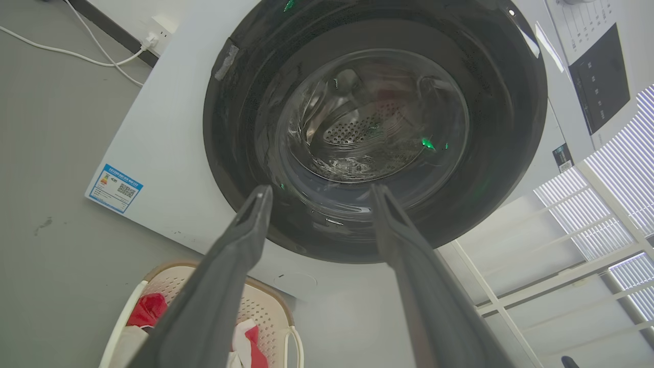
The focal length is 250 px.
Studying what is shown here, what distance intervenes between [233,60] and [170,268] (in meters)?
0.35

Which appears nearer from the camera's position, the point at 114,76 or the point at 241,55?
the point at 241,55

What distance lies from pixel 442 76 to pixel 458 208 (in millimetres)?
238

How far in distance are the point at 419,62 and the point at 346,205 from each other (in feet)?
0.94

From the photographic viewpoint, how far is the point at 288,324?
19.77 inches

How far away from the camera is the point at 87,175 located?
1.726ft

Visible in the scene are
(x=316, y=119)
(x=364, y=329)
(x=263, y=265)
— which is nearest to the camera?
(x=316, y=119)

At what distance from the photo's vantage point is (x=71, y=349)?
13.98 inches

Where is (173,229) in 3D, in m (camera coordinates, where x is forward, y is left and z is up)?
(0.530, 0.328, -0.114)

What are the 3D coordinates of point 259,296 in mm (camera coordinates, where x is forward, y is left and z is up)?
(503, 135, -244)

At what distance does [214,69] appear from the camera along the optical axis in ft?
1.01

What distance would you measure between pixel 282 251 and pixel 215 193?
20.3 cm

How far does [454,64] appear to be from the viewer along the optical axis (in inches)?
13.00

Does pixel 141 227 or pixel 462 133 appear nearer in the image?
pixel 462 133

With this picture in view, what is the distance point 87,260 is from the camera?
17.43 inches

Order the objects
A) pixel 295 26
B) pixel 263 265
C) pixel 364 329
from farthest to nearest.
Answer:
pixel 364 329 → pixel 263 265 → pixel 295 26

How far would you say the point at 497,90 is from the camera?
13.48 inches

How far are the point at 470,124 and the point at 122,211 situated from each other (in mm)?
667

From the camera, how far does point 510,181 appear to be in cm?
41.0

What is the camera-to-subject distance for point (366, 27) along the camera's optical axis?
0.30 m

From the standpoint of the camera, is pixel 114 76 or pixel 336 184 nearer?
pixel 336 184

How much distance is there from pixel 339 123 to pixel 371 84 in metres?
0.09

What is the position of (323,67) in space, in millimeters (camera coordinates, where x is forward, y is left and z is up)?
(340, 5, 149)
